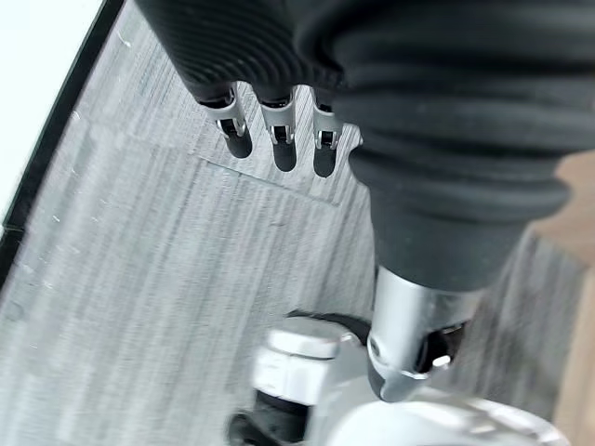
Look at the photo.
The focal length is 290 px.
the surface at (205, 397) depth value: 58.6 centimeters
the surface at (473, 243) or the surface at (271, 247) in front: the surface at (473, 243)
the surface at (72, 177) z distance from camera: 65.5 centimeters
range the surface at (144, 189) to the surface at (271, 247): 31.2 centimeters
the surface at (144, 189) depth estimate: 64.7 centimeters
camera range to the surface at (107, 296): 61.8 centimeters
